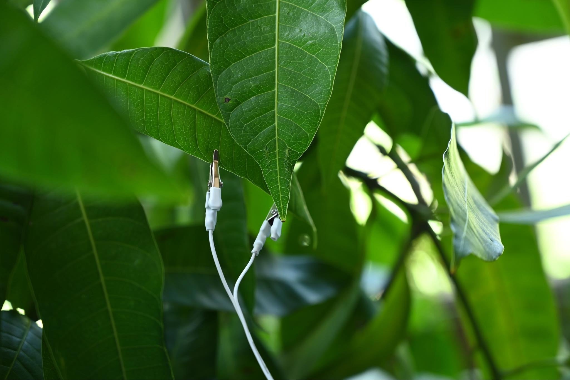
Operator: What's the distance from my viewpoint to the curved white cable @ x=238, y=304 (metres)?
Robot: Roughly 0.277 metres from the viewpoint.
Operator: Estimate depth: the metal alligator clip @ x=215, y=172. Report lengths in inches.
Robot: Around 10.7 inches.
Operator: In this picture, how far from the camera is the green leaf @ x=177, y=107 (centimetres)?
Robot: Maybe 26.9 centimetres.
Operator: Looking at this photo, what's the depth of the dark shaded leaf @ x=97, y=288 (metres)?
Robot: Around 0.292 metres.
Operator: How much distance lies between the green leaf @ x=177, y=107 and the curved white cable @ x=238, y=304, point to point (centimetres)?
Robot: Estimated: 8.7 centimetres.
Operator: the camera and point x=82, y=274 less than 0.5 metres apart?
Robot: yep
